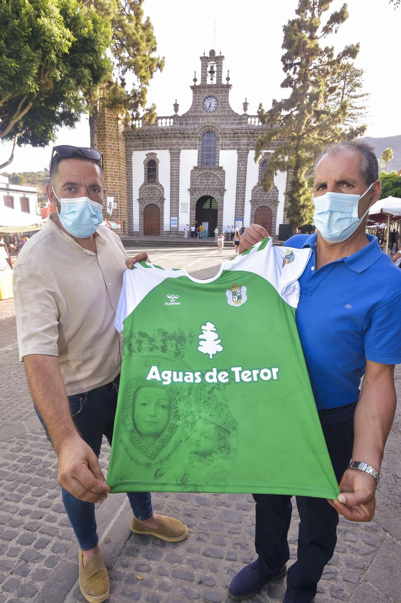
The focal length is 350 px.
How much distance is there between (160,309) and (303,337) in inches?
27.8

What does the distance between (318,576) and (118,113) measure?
27.6m

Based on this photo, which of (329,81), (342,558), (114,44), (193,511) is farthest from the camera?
(329,81)

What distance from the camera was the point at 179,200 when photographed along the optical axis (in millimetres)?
28844

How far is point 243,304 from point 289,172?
27.6 metres

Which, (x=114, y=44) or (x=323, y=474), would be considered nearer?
(x=323, y=474)

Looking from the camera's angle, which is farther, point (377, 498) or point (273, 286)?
point (377, 498)

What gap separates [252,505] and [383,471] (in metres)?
1.30

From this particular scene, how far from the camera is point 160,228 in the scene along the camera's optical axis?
96.6 feet

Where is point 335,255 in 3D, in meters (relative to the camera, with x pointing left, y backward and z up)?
(-0.63, -1.62, 0.21)

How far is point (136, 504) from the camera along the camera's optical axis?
89.7 inches

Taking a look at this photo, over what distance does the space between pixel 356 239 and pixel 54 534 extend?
106 inches

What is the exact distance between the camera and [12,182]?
71750 millimetres

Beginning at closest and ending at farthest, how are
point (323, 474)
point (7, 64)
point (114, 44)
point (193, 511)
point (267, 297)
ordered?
point (323, 474) < point (267, 297) < point (193, 511) < point (7, 64) < point (114, 44)

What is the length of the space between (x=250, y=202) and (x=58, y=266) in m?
27.7

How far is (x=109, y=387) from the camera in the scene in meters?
1.90

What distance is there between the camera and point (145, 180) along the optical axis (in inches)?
1138

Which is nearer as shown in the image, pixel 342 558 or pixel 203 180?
pixel 342 558

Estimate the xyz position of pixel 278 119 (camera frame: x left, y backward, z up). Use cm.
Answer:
(-512, -2266, 1190)

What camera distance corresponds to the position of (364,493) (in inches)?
50.4

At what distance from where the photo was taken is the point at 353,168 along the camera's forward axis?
154cm

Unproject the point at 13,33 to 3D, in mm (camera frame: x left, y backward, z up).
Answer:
(5445, -10078, 7769)

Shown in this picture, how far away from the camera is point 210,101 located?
27.8 metres
